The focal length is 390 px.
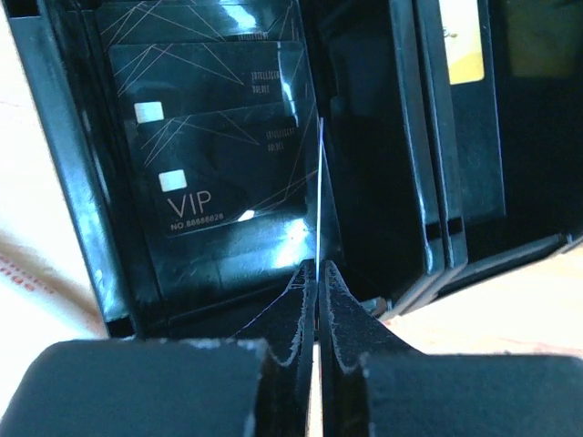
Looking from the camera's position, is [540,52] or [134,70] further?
[540,52]

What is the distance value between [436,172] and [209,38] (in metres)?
0.119

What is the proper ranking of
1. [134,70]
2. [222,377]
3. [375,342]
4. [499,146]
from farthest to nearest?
[499,146]
[134,70]
[375,342]
[222,377]

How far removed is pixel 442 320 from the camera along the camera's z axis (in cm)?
25.2

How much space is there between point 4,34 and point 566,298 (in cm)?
37.4

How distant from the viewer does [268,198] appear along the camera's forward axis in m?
0.203

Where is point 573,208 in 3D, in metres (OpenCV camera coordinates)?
(0.158, -0.006, 0.208)

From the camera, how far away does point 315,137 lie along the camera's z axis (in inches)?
8.06

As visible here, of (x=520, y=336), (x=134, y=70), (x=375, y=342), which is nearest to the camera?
(x=375, y=342)

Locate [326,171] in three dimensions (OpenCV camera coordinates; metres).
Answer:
(0.019, -0.025, 0.210)

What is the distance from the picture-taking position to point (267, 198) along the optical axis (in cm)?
20.2

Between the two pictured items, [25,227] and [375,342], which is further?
[25,227]

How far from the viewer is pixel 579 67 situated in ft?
0.621

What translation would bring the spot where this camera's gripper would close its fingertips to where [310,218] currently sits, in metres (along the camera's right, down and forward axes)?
(0.001, -0.019, 0.062)

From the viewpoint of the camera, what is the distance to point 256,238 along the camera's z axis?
0.204m

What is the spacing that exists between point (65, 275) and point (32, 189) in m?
0.040

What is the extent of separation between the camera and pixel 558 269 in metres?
0.280

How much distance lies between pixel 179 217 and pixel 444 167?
12.1 centimetres

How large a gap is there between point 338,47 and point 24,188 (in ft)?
0.487

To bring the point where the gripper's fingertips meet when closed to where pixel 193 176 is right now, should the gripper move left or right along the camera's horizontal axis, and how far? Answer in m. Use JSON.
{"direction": "left", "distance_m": 0.055}

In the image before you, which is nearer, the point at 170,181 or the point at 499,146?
the point at 170,181

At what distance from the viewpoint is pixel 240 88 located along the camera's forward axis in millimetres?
190

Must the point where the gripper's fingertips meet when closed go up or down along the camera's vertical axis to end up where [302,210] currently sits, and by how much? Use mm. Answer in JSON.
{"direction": "up", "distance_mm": 23}

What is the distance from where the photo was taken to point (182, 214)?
0.190m

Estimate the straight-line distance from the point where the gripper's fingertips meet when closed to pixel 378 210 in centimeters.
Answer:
4.3

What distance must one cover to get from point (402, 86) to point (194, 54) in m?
0.098

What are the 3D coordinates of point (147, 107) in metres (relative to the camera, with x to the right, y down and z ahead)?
(-0.063, -0.049, 0.177)
